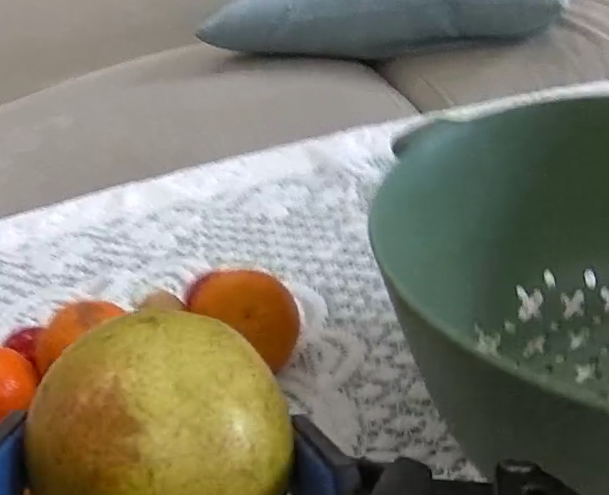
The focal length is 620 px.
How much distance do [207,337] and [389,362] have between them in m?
0.142

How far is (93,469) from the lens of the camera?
4.03 inches

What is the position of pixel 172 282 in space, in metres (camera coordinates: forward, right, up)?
(0.345, -0.074, -0.020)

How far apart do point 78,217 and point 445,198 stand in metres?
0.321

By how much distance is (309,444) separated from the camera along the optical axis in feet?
0.397

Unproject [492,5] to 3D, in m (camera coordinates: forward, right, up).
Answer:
(0.622, 0.214, 0.257)

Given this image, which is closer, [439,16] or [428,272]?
[428,272]

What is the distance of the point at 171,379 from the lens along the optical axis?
0.372 feet

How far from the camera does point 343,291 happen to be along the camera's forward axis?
306 mm

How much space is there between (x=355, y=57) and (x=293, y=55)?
7.9 cm

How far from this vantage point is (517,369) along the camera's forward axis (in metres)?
0.118

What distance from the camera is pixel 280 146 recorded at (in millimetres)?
515

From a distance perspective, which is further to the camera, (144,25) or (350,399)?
(144,25)

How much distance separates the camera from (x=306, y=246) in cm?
35.5

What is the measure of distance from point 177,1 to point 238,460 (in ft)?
3.779

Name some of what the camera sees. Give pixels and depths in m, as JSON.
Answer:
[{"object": "green colander", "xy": [608, 332], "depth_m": 0.242}]

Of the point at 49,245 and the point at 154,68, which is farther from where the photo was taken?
the point at 154,68

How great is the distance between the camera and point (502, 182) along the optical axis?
24.8 cm
